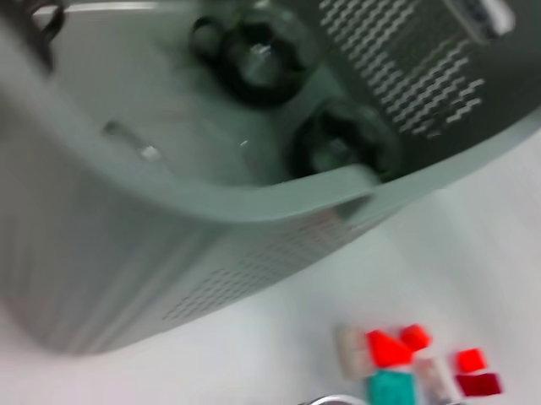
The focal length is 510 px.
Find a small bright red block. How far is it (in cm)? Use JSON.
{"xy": [414, 337], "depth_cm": 36.7}
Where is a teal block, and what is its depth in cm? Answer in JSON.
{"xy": [390, 387], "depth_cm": 33.8}
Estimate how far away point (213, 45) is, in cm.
41.1
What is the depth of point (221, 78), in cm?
41.6
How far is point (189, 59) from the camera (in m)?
0.417
